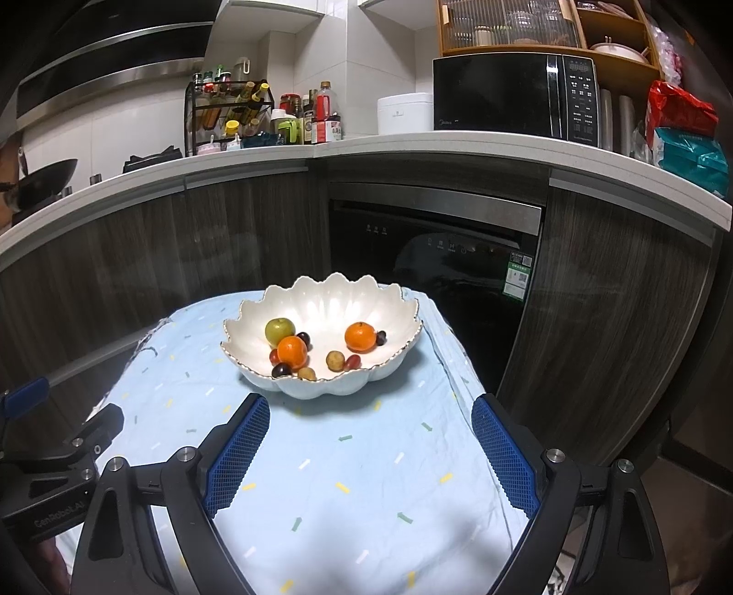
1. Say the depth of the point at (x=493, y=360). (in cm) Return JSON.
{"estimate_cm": 55.7}
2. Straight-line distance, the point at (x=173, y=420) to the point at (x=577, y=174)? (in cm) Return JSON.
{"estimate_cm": 66.9}
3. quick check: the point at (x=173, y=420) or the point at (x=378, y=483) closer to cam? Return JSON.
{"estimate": "point at (x=378, y=483)"}
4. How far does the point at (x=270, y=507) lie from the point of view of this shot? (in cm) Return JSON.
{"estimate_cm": 20.5}
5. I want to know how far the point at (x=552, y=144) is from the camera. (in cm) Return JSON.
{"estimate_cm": 28.9}
